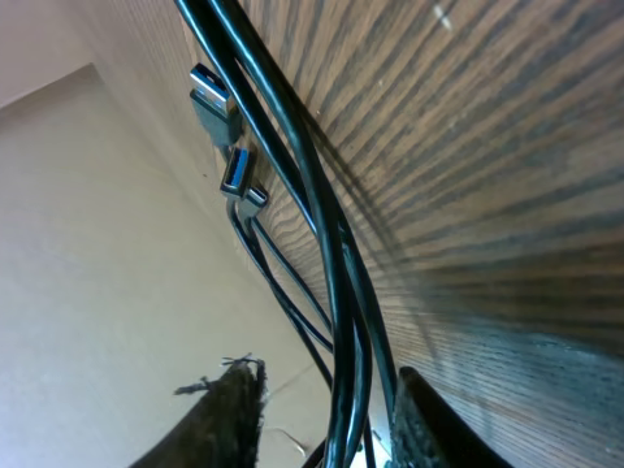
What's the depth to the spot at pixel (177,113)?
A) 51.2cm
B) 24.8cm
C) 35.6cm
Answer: B
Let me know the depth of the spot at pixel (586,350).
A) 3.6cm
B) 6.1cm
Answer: B
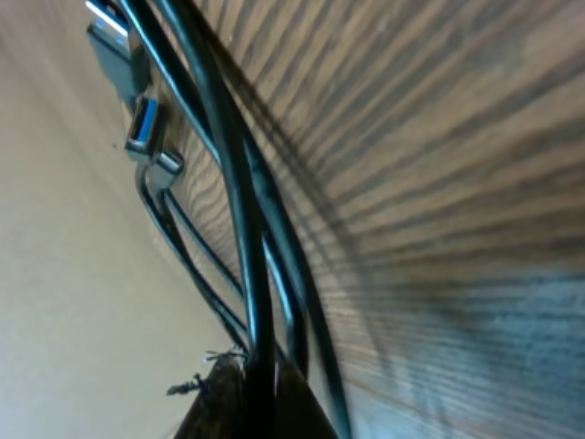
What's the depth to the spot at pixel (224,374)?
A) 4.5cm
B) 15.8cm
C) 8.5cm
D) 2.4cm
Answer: C
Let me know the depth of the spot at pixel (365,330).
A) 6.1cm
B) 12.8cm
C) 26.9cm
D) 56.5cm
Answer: B
